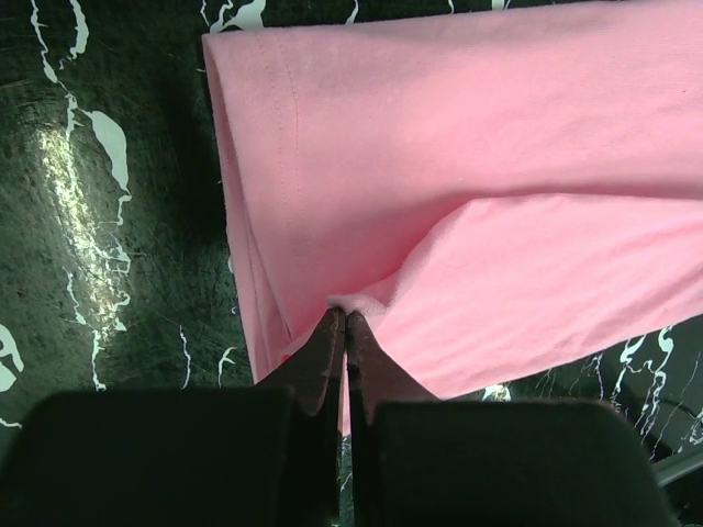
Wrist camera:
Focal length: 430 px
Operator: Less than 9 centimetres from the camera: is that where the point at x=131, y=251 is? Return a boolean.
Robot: False
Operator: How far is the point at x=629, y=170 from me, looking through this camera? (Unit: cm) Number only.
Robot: 23.7
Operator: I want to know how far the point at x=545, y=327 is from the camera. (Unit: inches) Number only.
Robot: 10.6
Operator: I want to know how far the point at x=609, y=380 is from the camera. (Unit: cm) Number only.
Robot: 33.5
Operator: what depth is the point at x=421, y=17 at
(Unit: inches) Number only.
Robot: 6.4
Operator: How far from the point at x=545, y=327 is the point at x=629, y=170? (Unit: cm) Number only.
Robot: 10.3
